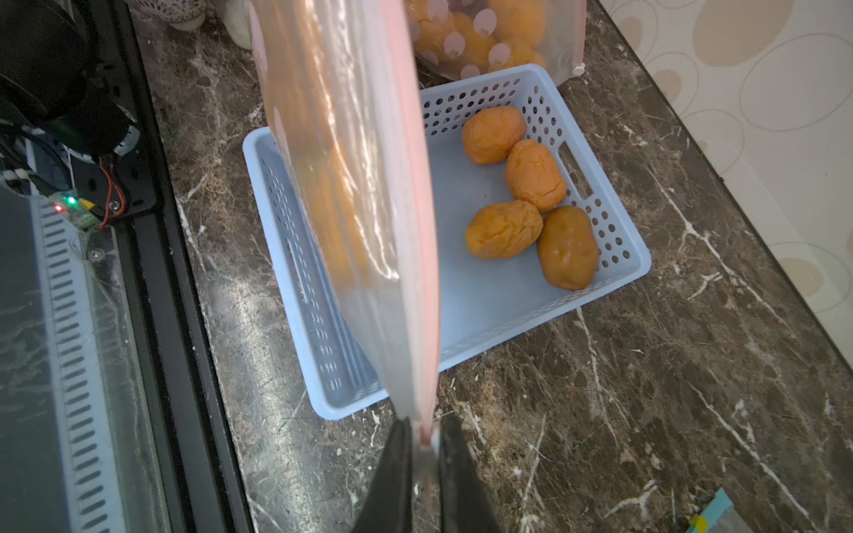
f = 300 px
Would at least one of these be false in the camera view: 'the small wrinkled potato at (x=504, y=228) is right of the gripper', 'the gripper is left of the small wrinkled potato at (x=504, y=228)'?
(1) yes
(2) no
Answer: 2
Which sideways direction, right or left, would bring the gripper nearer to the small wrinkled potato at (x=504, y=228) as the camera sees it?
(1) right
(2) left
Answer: 1
